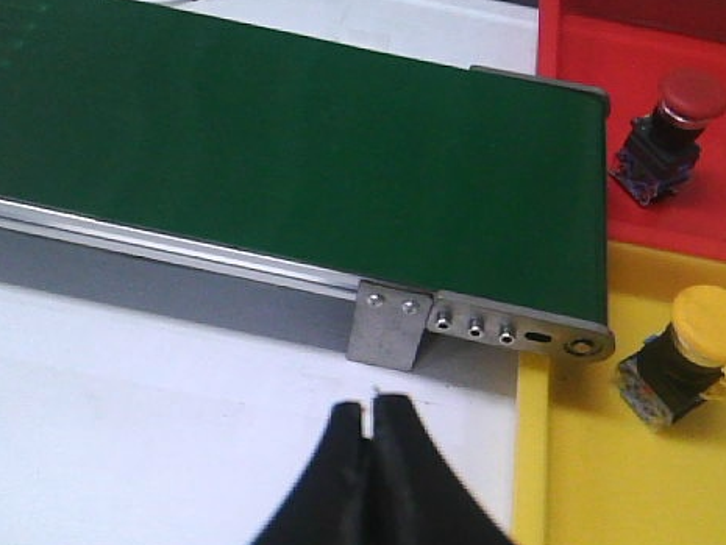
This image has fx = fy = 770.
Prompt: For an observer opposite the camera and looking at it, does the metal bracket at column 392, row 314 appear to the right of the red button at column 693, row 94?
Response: Yes.

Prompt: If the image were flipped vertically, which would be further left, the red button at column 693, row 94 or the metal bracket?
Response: The metal bracket.

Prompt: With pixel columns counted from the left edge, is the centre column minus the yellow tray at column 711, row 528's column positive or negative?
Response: Negative.

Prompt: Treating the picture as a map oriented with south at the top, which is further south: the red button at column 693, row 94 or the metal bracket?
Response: The red button.

